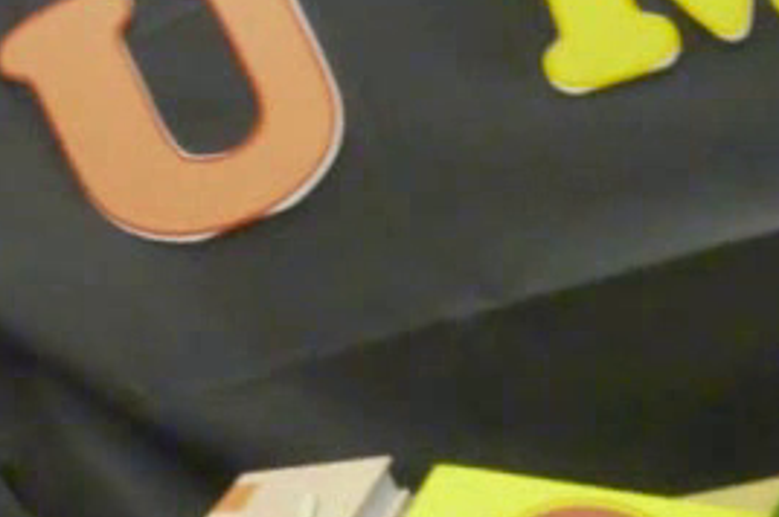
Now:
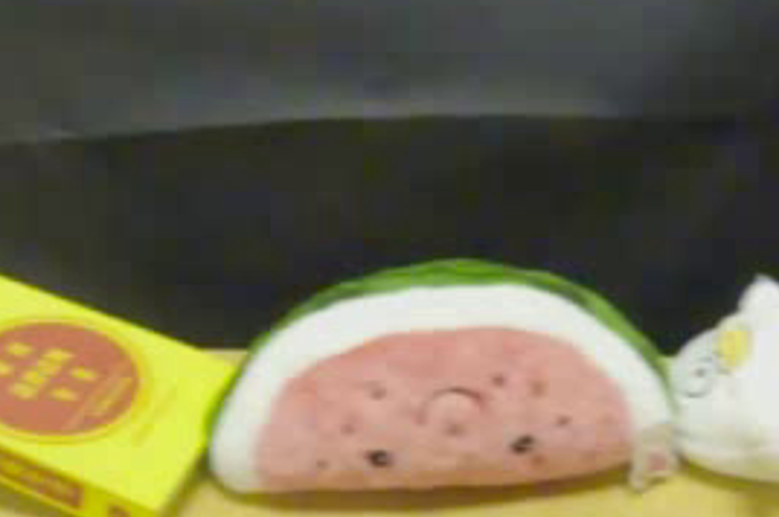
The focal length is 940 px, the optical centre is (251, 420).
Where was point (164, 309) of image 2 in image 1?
[636, 464]
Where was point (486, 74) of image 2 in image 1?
out of view
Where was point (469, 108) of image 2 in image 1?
out of view
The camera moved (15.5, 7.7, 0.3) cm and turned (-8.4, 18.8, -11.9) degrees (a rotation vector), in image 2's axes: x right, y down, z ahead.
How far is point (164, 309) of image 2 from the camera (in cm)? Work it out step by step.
Match in image 1: (636, 464)
Lens distortion: too large to triangulate
Depth by eye ≈ 88.8 cm
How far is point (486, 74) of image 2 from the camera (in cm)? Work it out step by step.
Match in image 1: out of view, so can't triangulate
Depth by eye ≈ 70.8 cm
